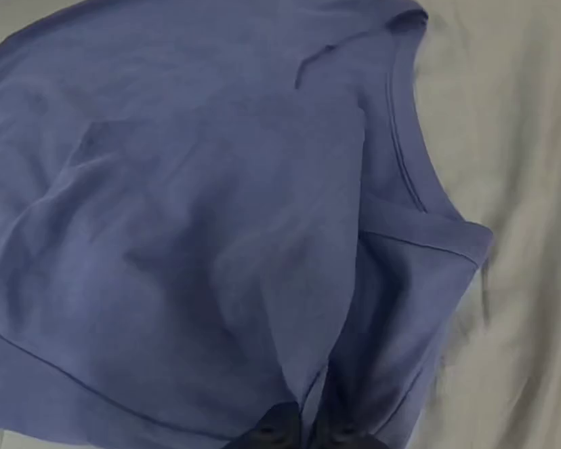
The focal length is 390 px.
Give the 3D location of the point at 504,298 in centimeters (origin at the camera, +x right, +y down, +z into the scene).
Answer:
(9.5, 3.1, 14.3)

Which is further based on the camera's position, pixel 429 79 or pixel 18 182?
pixel 18 182

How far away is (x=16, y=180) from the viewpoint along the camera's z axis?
248 mm

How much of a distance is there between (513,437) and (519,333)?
0.04 metres

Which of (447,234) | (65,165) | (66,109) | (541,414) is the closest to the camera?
(541,414)

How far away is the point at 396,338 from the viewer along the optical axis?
0.13 m

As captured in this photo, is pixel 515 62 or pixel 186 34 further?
pixel 186 34

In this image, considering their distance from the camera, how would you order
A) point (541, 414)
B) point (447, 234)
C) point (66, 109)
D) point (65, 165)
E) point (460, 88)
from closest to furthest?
point (541, 414) < point (447, 234) < point (460, 88) < point (65, 165) < point (66, 109)

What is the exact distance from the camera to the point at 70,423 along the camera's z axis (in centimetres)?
14.4

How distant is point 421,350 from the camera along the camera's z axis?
13.2 cm

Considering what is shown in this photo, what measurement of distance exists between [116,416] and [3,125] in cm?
30.8

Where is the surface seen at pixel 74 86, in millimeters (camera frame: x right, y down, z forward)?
(-180, -122, 295)

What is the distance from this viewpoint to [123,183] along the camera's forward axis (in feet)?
0.68

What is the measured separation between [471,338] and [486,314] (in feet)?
0.04

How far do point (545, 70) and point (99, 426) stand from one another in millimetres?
324

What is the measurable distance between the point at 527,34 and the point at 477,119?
0.373ft

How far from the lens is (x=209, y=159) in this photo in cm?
20.2

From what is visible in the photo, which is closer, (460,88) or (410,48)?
(460,88)

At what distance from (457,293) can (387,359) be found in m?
0.04

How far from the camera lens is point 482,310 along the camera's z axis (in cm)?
14.3

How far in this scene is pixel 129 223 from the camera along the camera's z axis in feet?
0.61

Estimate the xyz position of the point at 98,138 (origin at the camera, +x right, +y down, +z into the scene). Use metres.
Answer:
(-0.120, -0.058, 0.234)

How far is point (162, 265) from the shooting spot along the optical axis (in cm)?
17.0
